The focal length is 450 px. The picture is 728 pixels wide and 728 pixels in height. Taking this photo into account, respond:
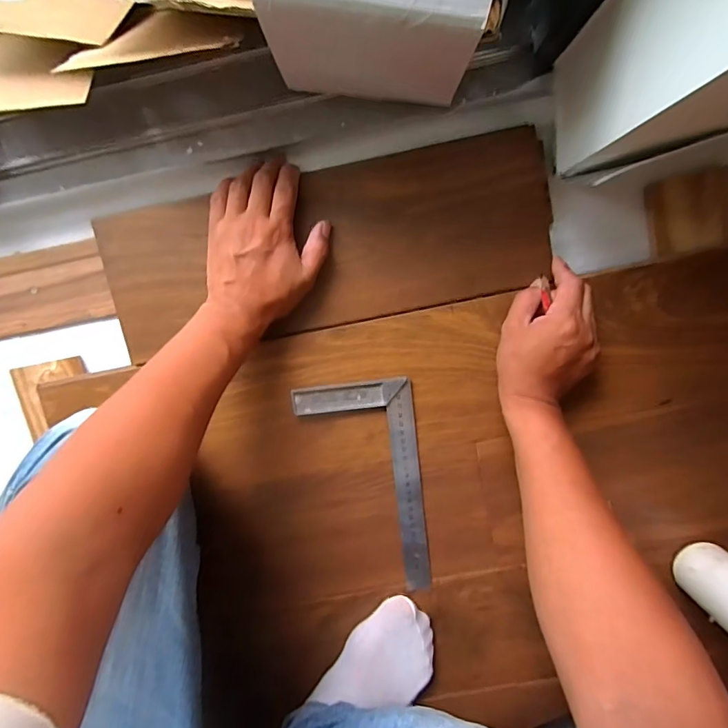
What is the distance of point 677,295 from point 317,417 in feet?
1.282

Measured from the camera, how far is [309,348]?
48.1 cm

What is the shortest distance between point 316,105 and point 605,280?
1.093 feet

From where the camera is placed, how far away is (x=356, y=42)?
315mm

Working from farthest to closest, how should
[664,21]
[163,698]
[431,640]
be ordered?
[431,640]
[163,698]
[664,21]

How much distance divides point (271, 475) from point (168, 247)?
0.872 feet

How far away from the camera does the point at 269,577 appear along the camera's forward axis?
1.708 feet

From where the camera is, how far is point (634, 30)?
0.993 feet

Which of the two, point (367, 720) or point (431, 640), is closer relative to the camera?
point (367, 720)

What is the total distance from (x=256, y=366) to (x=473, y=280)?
242 millimetres

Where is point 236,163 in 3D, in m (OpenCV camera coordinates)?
(-0.130, -0.203, 0.460)

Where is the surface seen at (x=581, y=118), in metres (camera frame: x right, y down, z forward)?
(0.185, -0.209, 0.386)

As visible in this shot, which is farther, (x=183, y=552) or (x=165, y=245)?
(x=165, y=245)

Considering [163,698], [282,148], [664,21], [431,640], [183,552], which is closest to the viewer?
[664,21]

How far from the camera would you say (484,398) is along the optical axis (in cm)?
48.0

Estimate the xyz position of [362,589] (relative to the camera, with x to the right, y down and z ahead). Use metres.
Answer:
(-0.002, 0.259, 0.522)

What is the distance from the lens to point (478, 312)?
467 millimetres

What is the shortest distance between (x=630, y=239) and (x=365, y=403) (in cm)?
32.5

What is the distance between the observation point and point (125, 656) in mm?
355

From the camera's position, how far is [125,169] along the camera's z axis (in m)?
0.442

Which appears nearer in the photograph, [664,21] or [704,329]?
[664,21]

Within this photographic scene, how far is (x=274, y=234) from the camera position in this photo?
426mm

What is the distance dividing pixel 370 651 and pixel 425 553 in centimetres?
11.9
